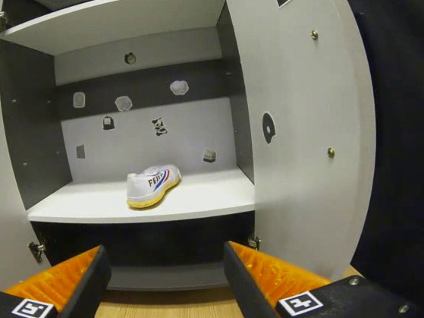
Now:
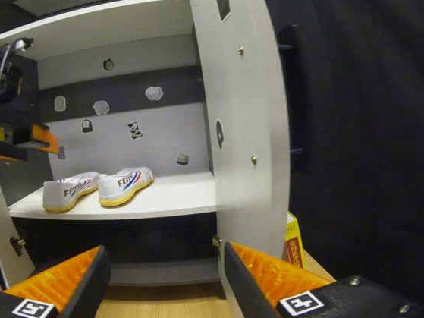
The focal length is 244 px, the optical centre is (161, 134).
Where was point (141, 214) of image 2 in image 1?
[172, 216]
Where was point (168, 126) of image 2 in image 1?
[194, 122]
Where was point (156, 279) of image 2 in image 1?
[185, 282]
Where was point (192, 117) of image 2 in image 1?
[218, 112]
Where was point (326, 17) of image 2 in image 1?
hidden
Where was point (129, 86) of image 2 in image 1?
[152, 80]
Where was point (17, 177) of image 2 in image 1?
[34, 178]
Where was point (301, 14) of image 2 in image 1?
hidden
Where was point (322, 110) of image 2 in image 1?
hidden
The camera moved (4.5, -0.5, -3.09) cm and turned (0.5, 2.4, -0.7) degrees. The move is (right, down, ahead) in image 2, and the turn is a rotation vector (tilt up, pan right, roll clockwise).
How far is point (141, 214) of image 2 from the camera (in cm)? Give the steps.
Same point in image 1: (172, 216)
Lens distortion: too large to triangulate
Depth by eye ~ 45.5 cm
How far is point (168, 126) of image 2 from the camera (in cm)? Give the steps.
Same point in image 1: (194, 122)
Lens distortion: small
Corrected for the turn = (194, 122) rotated by (-0.5, -2.4, 0.7) degrees = (184, 125)
Shift in x = 184 - 168 = 16 px
Pixels from centre = 184 - 161 = 23 px
Depth = (focal length * move right - pixels from centre * move ahead) / shift = (244 * 4.5 - 23 * (-3.09)) / 16 = (1098 - (-71.07)) / 16 = 1169.07 / 16 = 73.1 cm
